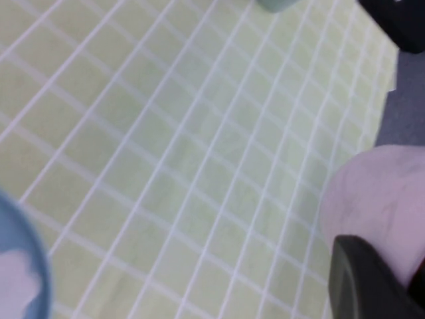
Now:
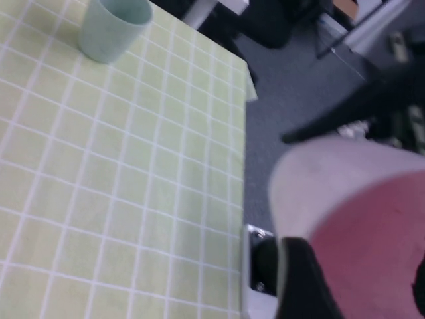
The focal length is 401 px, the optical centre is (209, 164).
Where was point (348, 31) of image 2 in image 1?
out of view
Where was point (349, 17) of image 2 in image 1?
out of view
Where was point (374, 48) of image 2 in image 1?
out of view
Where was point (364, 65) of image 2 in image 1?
out of view
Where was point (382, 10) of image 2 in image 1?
out of view
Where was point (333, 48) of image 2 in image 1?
out of view
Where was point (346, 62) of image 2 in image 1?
out of view
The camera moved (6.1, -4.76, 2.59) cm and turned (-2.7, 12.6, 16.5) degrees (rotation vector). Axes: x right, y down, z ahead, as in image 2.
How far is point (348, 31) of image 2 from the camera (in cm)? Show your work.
In image 1: out of view, so can't triangulate
Estimated depth ~ 278.3 cm
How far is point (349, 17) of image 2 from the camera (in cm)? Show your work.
In image 1: out of view, so can't triangulate
Estimated depth ~ 272.3 cm
